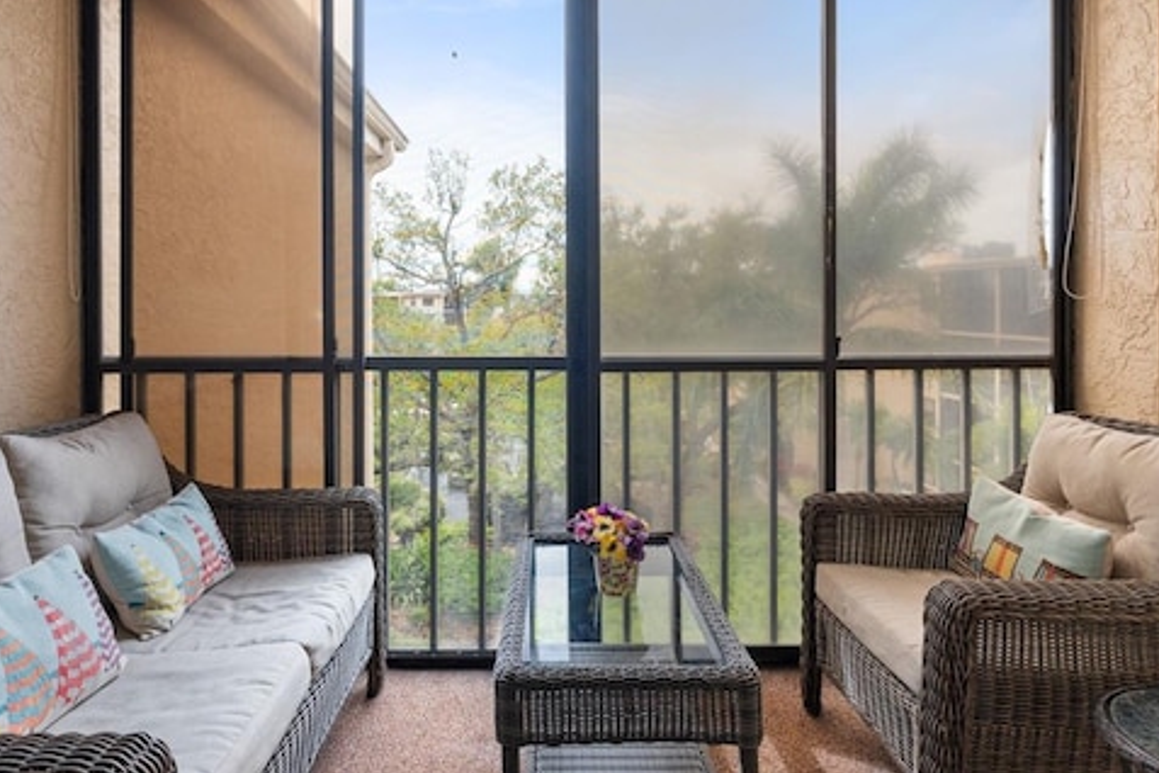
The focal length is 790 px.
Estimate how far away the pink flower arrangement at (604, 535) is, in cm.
205.1
